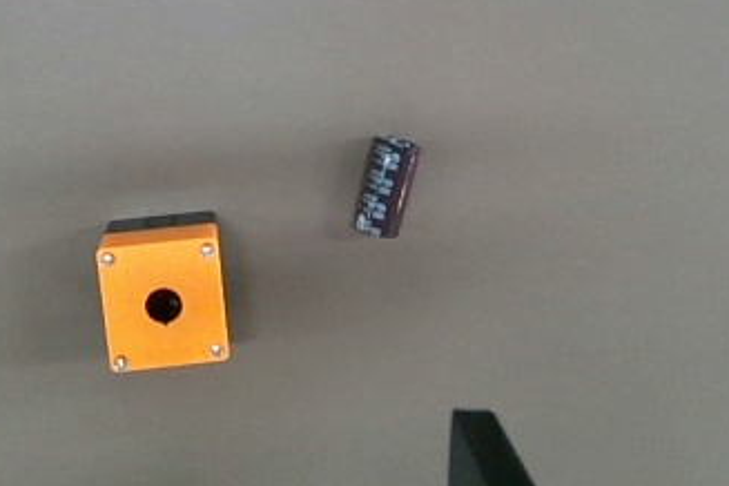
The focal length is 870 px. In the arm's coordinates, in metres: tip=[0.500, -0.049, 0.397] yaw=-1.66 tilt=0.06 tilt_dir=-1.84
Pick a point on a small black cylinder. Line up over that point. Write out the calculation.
Small black cylinder: pixel (380, 186)
Spot straight below the gripper: (200, 131)
Error right in the image: about 0.112 m
Error up in the image: about -0.034 m
Image right, in the arm's axes = (cos(yaw), sin(yaw)) = (cos(-1.66), sin(-1.66)) = (-0.089, -0.996)
Image up, in the arm's axes = (-sin(yaw), cos(yaw)) = (0.996, -0.089)
Move = error right * image right + error up * image up = 0.112 * (-0.089, -0.996) + (-0.034) * (0.996, -0.089) = (-0.044, -0.109) m
New position = tip + move = (0.500, -0.049) + (-0.044, -0.109) = (0.456, -0.158) m
Length of the move = sqrt((-0.044)^2 + (-0.109)^2) = 0.118 m
Lined up before moving (within 0.02 m)? 0.118 >= 0.02, so no
